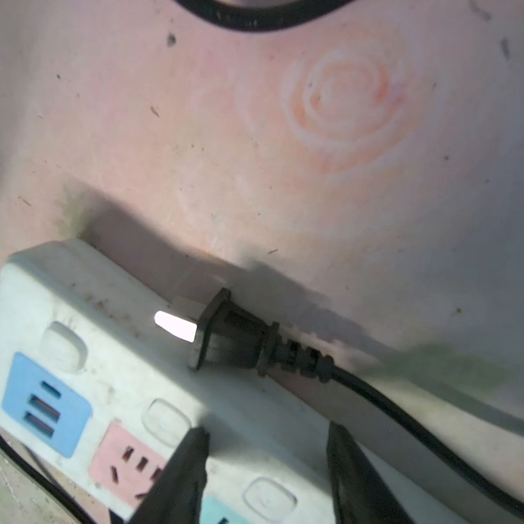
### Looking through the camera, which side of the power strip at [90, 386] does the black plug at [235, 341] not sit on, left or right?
Left

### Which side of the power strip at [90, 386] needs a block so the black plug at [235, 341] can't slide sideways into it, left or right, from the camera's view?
Right

